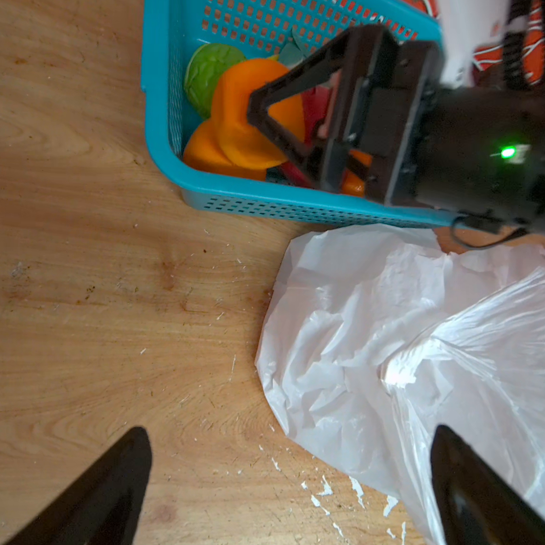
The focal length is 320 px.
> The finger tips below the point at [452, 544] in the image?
no
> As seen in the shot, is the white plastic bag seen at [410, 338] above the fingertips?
yes
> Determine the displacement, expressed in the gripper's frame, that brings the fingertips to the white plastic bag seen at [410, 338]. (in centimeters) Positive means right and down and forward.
8, 5, 11
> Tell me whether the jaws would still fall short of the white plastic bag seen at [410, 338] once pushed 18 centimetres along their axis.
no
